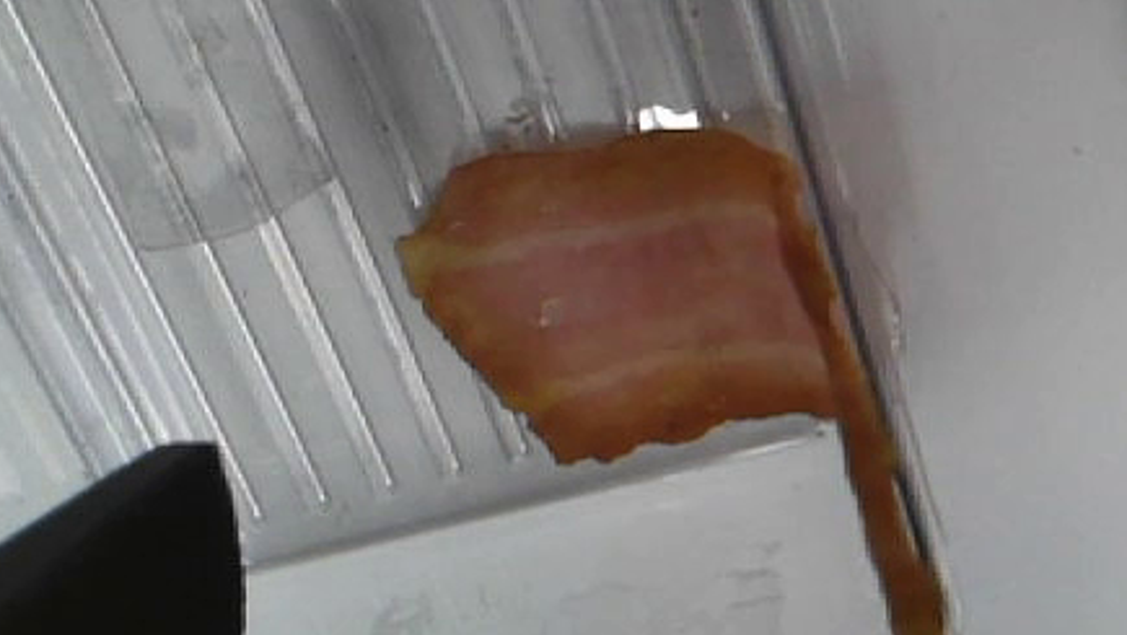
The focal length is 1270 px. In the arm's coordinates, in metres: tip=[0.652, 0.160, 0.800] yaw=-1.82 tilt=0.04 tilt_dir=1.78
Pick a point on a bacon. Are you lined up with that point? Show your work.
Bacon: at (633, 299)
Going straight down, the gripper lands at: (749, 250)
Error right in the picture ≈ -0.016 m
Error up in the picture ≈ -0.008 m
Picture right, in the arm's axes = (cos(yaw), sin(yaw)) = (cos(-1.82), sin(-1.82)) = (-0.247, -0.969)
Picture up, in the arm's axes = (-sin(yaw), cos(yaw)) = (0.969, -0.247)
Move = error right * picture right + error up * picture up = -0.016 * (-0.247, -0.969) + (-0.008) * (0.969, -0.247) = (-0.004, 0.017) m
Goal = tip + move = (0.652, 0.160) + (-0.004, 0.017) = (0.648, 0.177) m
Distance to move = sqrt((-0.004)^2 + 0.017^2) = 0.017 m
Lined up (within 0.02 m)? 0.017 < 0.02, so yes
